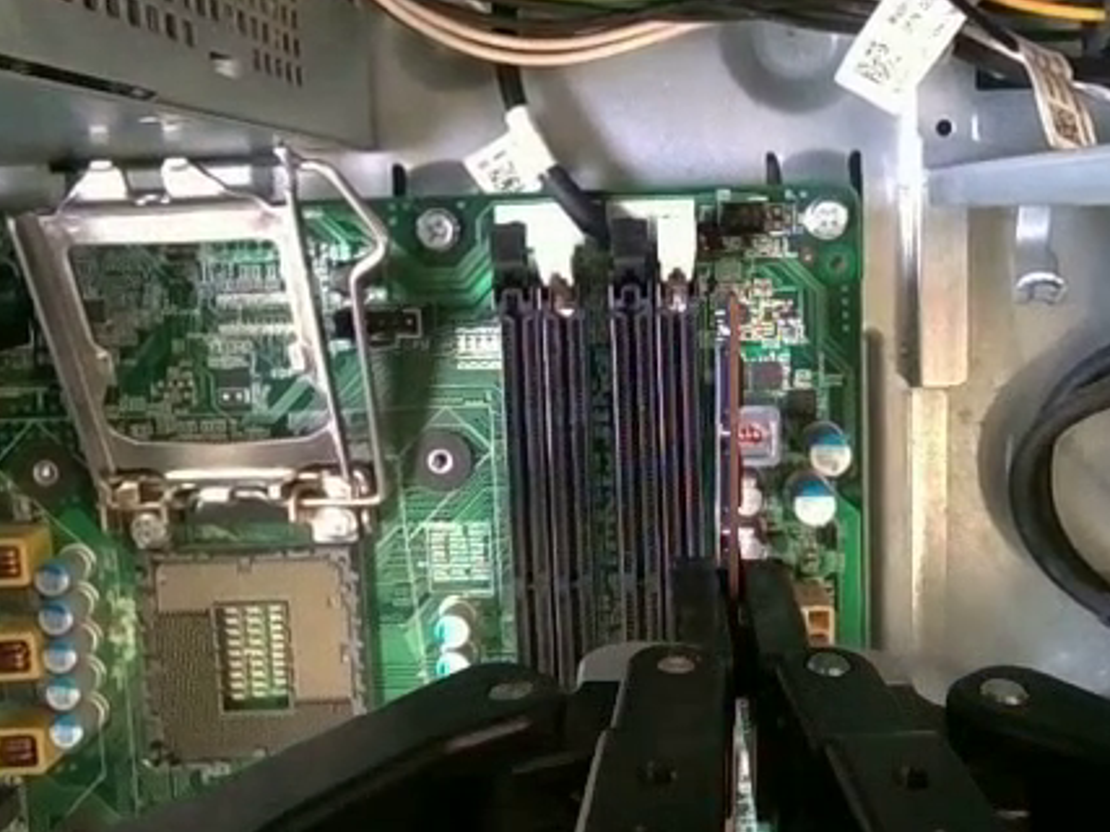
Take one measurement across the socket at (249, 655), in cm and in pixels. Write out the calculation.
Actual size ≈ 3.8 cm
Opposite edges: (159, 660), (359, 649)
Apparent size = sqrt((359 - 159)^2 + (660 - 649)^2) = 200 px
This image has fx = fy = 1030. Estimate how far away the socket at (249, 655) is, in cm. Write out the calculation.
Depth = focal length * actual size / apparent size = 1030 * 3.8 / 200 = 19.6 cm
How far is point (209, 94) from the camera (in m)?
0.123
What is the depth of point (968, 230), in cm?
20.2
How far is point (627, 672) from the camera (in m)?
0.120
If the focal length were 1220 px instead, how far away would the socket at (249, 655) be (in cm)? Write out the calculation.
Depth = focal length * actual size / apparent size = 1220 * 3.8 / 200 = 23.2 cm
